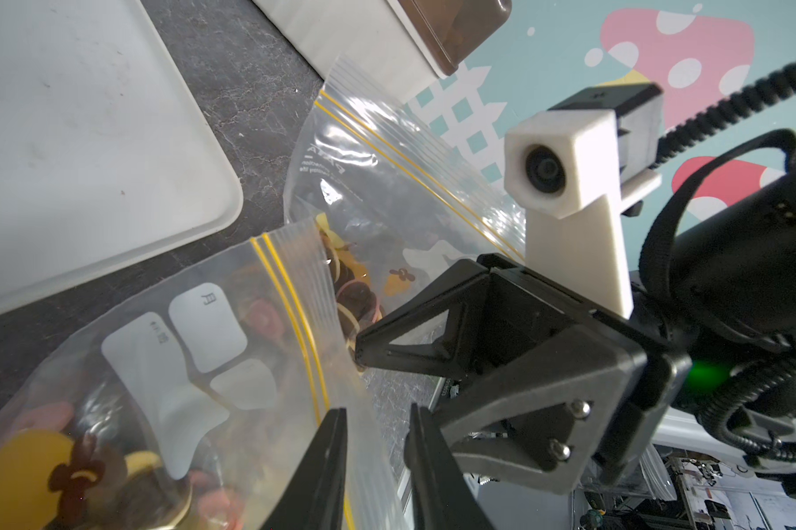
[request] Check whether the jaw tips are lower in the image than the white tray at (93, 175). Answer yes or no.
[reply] Yes
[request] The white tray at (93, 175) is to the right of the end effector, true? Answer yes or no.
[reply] No
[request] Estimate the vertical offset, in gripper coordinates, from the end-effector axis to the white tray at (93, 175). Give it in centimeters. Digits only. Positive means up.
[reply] 4.8
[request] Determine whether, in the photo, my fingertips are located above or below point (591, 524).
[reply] Above
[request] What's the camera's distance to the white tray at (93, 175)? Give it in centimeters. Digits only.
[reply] 18.1
